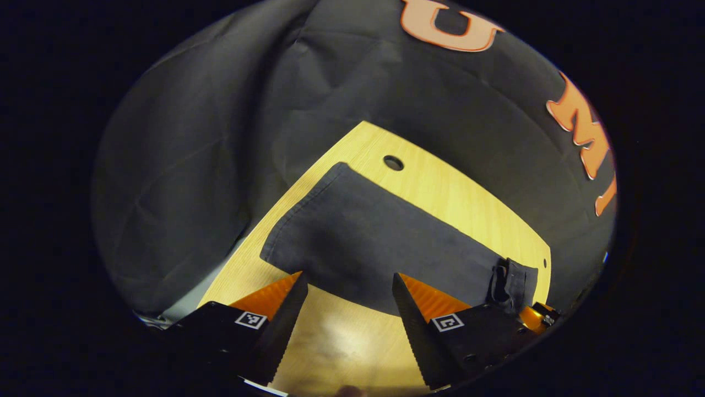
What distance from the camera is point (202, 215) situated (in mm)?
480

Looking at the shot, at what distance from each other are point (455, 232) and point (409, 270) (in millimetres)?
161

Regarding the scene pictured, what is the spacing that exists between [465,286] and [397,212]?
0.798ft

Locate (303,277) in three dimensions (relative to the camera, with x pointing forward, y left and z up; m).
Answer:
(0.147, 0.045, -0.080)

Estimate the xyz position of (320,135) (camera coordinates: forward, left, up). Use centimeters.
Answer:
(66.9, 12.8, 30.8)

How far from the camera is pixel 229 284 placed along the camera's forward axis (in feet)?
0.571

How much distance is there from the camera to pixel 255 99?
1.282 feet

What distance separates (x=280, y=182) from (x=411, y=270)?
2.342ft

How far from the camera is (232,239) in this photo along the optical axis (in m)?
0.723

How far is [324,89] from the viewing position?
0.495 m

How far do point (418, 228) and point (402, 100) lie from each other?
0.432 meters

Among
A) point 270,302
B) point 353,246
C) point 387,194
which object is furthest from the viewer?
point 387,194

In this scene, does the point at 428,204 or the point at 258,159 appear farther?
the point at 258,159

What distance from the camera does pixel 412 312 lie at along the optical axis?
0.280ft

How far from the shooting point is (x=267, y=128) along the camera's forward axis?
518mm

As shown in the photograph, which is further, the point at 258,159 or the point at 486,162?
the point at 258,159

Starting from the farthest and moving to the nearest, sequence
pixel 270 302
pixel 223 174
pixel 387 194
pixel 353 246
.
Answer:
pixel 223 174, pixel 387 194, pixel 353 246, pixel 270 302

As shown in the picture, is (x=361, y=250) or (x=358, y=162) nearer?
(x=361, y=250)

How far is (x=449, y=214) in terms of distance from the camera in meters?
0.372

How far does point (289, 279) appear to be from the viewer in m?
0.128

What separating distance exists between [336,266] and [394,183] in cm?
23.9

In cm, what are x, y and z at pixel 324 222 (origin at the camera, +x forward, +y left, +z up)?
(28.2, 4.4, -3.8)

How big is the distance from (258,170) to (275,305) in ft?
2.141
